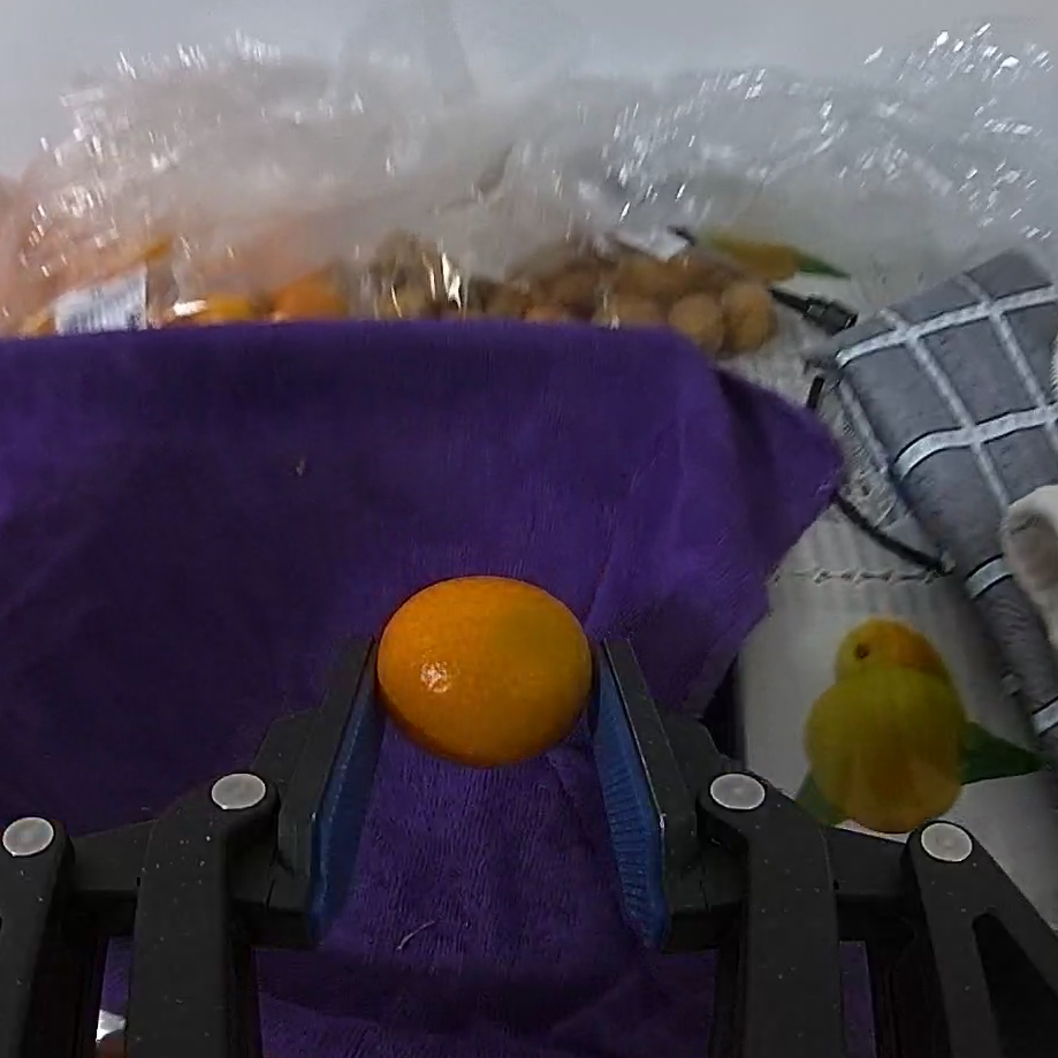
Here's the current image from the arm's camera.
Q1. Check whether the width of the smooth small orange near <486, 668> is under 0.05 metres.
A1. yes

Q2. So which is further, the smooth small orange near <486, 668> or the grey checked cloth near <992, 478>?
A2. grey checked cloth

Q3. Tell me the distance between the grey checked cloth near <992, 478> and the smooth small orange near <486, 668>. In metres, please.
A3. 0.17

